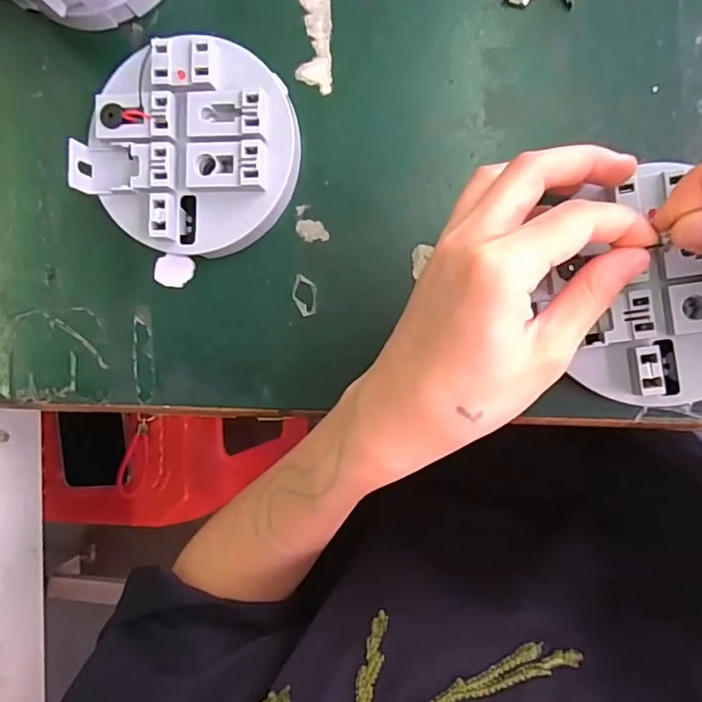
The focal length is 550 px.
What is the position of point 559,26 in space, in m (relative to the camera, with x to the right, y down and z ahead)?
(0.097, -0.151, 0.254)

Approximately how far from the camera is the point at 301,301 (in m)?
0.27

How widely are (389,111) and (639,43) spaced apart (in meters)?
0.12

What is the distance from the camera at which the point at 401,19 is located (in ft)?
0.87

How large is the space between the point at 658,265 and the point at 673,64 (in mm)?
95

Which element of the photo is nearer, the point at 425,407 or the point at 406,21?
the point at 425,407

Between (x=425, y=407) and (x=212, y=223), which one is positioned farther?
(x=212, y=223)

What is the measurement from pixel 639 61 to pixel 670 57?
1.3 cm

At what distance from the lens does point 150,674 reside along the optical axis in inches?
9.77

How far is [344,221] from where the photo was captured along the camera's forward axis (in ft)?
0.89

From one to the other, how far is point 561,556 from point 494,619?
67 mm

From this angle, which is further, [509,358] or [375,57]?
[375,57]

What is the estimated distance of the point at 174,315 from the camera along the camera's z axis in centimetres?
28.5

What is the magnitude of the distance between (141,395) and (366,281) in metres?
0.13

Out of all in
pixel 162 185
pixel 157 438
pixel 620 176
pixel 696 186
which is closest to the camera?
pixel 696 186

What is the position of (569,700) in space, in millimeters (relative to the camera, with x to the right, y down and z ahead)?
(77, 123, 193)

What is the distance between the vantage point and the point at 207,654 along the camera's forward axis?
10.27 inches

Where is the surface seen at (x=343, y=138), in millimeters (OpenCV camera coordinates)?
(-4, -106, 272)

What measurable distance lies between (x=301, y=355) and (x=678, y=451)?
8.93 inches

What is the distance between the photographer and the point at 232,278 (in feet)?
0.92

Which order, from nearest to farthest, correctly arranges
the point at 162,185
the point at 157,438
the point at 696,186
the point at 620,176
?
1. the point at 696,186
2. the point at 620,176
3. the point at 162,185
4. the point at 157,438

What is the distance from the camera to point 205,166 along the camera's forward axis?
0.26 meters

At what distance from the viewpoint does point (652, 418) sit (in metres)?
0.25
